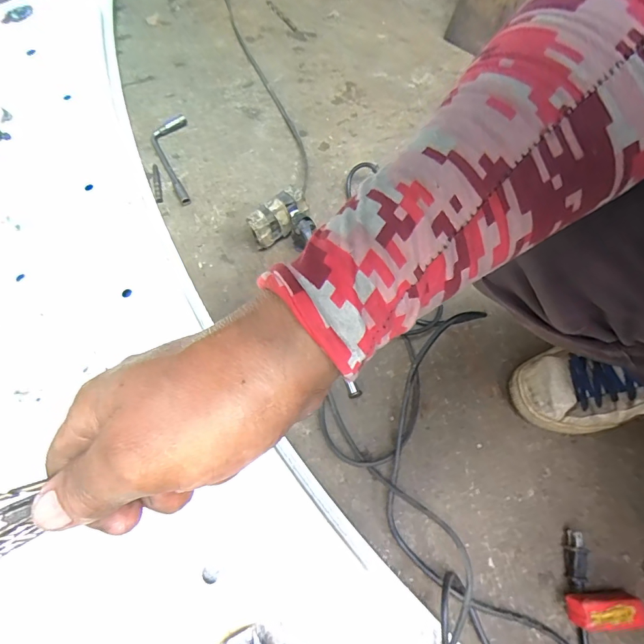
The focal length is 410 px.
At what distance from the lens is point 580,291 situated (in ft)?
0.775

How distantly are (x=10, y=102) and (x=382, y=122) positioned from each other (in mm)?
692

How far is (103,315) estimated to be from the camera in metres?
0.539

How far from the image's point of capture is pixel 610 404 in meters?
0.458

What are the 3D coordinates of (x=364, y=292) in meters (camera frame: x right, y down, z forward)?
(0.015, -0.010, 0.143)

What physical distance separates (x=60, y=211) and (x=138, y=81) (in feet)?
1.174

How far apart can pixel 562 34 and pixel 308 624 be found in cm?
46.6

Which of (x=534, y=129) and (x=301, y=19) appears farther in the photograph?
(x=301, y=19)

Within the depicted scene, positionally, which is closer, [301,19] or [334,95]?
[334,95]

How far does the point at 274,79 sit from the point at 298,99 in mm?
74

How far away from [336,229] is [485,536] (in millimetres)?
444

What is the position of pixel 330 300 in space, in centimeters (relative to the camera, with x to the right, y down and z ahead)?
(0.3, -0.7, 13.8)

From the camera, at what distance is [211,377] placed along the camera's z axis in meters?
0.135

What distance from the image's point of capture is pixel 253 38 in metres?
0.796

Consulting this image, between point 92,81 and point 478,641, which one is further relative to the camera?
point 92,81

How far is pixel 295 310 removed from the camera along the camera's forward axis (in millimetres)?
136

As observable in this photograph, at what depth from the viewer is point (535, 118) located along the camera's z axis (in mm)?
148

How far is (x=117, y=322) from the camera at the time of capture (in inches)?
21.34

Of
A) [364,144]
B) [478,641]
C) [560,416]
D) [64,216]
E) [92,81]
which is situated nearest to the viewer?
[478,641]

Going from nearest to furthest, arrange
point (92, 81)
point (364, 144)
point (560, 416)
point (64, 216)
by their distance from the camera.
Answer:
point (560, 416) → point (64, 216) → point (364, 144) → point (92, 81)

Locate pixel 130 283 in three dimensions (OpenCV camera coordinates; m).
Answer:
(-0.262, -0.053, 0.556)

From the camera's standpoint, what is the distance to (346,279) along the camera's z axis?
0.459 ft

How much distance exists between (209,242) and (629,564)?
2.163 feet
